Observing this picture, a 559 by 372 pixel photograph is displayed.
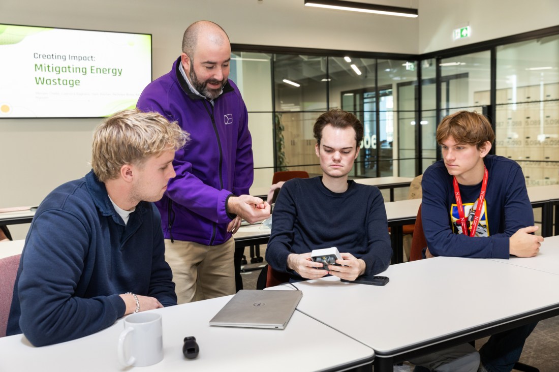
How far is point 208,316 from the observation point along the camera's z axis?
1.38m

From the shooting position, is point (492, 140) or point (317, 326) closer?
point (317, 326)

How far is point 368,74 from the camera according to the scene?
7.66 m

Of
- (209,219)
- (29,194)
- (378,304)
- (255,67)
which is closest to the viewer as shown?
(378,304)

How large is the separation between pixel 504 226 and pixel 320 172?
4.76 m

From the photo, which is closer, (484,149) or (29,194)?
(484,149)

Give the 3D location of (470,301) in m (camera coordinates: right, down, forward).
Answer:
(0.58, 0.35, 1.46)

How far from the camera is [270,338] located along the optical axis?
1.22 meters

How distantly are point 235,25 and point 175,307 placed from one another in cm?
563

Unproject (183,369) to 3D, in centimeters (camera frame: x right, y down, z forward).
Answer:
(-21, 40, 105)

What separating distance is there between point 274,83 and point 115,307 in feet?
19.2

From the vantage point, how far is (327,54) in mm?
7246

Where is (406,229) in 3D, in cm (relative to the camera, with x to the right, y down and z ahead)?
(110, 37, 414)

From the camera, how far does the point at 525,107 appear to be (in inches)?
258

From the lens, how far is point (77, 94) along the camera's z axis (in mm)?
5508

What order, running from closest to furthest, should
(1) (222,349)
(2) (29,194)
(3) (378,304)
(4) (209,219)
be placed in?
1. (1) (222,349)
2. (3) (378,304)
3. (4) (209,219)
4. (2) (29,194)

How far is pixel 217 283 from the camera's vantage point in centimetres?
219

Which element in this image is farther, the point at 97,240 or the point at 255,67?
the point at 255,67

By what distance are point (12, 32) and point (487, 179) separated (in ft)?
16.6

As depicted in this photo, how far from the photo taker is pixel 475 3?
7129mm

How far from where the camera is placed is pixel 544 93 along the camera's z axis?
6.32 m

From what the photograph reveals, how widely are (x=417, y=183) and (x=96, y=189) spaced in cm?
329

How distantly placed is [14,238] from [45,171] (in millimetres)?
828
